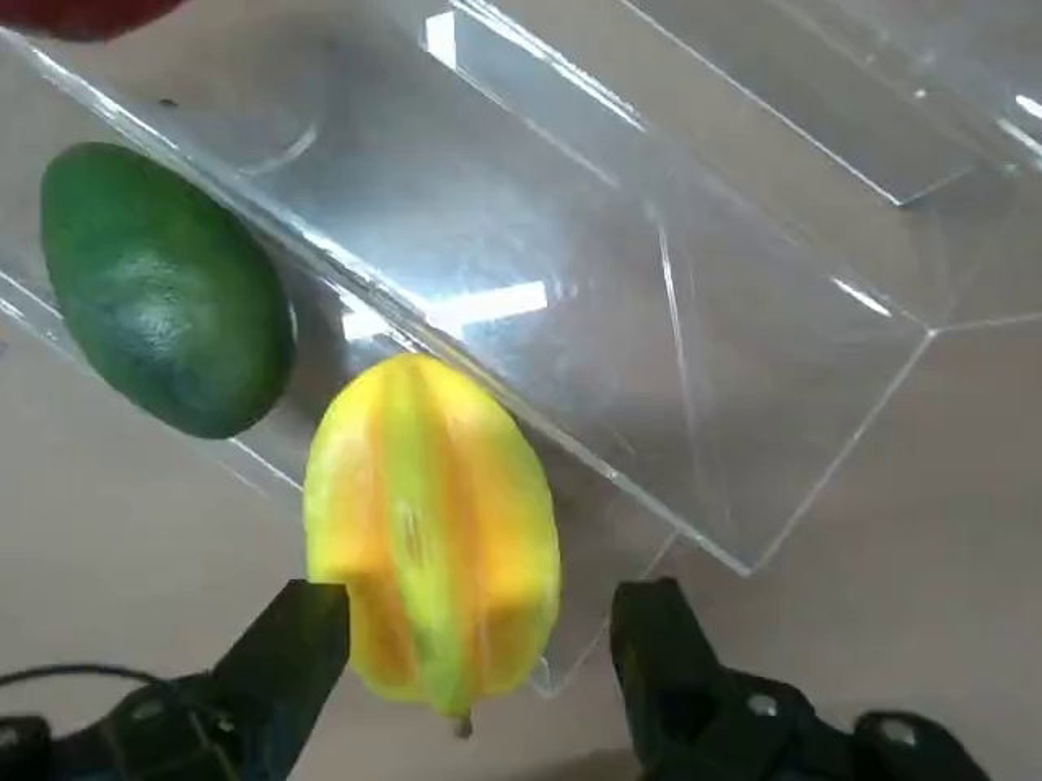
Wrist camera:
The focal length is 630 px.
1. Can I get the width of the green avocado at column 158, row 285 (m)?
0.06
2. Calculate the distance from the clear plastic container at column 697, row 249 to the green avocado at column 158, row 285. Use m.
0.18
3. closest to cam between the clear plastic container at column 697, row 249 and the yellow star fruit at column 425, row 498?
yellow star fruit
